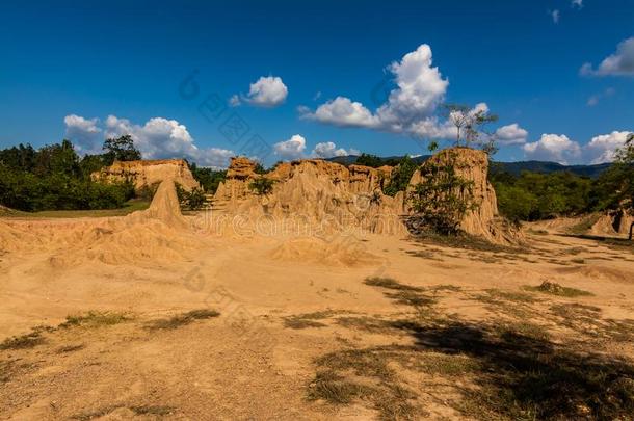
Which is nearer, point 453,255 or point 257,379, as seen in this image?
point 257,379

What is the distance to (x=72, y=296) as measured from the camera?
1334 centimetres

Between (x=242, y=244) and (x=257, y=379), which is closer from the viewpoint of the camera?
(x=257, y=379)

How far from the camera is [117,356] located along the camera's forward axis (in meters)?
8.65

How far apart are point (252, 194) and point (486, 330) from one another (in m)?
44.8

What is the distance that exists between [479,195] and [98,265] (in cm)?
2757

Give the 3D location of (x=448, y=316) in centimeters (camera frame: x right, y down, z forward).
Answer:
(403, 325, 1196)

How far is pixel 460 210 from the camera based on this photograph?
99.7 ft

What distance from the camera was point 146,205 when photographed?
4616cm

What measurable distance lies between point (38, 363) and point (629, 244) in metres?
39.5

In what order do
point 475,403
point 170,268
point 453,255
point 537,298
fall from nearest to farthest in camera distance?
point 475,403 < point 537,298 < point 170,268 < point 453,255

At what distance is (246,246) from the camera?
23.3 meters

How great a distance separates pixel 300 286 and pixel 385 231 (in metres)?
18.0

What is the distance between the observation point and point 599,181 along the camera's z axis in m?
42.2

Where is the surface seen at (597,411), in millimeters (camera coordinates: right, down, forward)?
(4194, 3004, 5840)

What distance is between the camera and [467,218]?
30.9 metres

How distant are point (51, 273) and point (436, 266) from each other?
17.3m

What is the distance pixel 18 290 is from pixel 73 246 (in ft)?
23.4

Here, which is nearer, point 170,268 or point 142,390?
point 142,390

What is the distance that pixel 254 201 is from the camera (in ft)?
127

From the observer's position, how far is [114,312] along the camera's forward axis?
467 inches

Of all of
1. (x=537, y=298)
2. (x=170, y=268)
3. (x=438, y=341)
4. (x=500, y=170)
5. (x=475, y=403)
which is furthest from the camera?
(x=500, y=170)

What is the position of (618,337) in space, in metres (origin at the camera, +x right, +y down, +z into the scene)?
(7.92, 3.33, 10.23)
